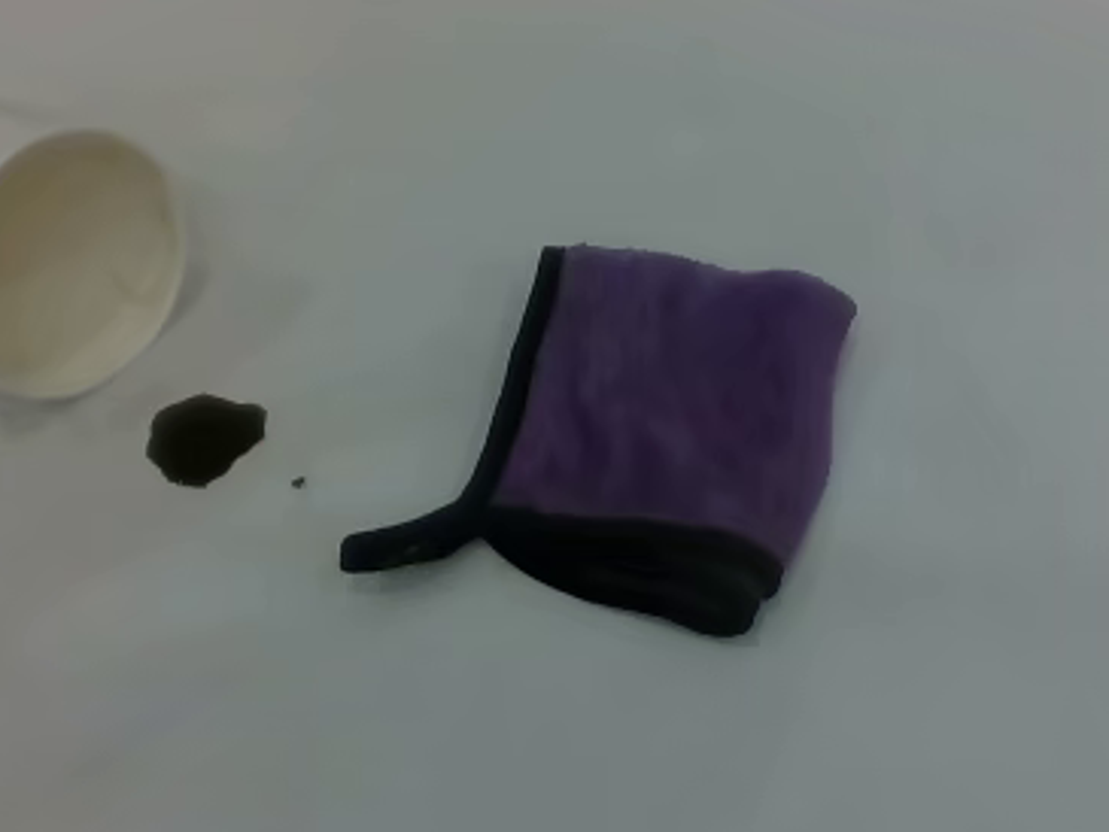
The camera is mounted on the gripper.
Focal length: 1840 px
(1) What's bigger in reality, the dark coffee stain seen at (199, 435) or the cup?
a) the cup
b) the dark coffee stain
Solution: a) the cup
(2) The cup is where the dark coffee stain has to end up. Which way does it move, left or right?
a) left
b) right
Solution: a) left
(3) Measured from the dark coffee stain, is the cup up or down in the camera frame?
a) down
b) up
Solution: b) up
